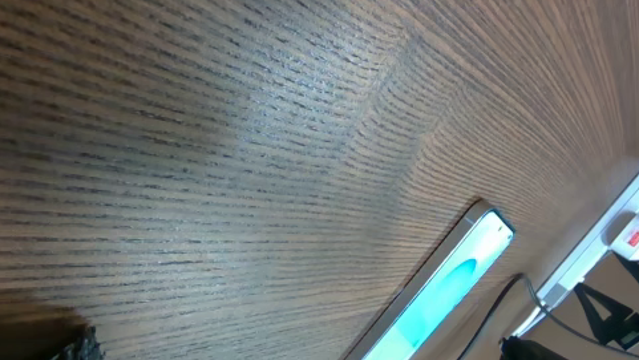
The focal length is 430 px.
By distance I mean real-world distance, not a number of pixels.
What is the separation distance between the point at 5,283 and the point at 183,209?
0.04 meters

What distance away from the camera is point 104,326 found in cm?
9.5

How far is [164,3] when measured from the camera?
68 millimetres

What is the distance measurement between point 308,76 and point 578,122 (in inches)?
8.14

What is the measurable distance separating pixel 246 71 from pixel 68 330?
0.07m

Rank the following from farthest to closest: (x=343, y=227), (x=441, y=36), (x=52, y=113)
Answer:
(x=343, y=227) → (x=441, y=36) → (x=52, y=113)

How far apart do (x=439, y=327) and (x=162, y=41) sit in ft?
0.96

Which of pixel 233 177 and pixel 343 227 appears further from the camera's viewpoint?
pixel 343 227

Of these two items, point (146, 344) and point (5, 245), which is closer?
point (5, 245)

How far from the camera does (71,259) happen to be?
8.1 centimetres

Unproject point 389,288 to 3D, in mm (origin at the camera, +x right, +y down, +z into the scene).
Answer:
(32, 51, 198)

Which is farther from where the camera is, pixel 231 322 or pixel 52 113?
pixel 231 322

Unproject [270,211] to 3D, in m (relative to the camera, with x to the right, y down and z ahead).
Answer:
(-0.013, 0.008, 0.112)

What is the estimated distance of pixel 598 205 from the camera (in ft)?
1.50

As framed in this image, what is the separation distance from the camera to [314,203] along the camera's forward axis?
122 millimetres

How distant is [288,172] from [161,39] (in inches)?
1.84

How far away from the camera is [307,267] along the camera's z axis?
139mm

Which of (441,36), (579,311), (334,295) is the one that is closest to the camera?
(441,36)

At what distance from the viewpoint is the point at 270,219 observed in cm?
11.4

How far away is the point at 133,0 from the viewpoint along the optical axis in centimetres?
6.5

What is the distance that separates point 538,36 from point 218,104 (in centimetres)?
12.5

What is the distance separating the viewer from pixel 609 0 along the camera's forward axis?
0.18 m

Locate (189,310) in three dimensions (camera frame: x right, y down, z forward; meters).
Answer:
(-0.035, 0.035, 0.112)
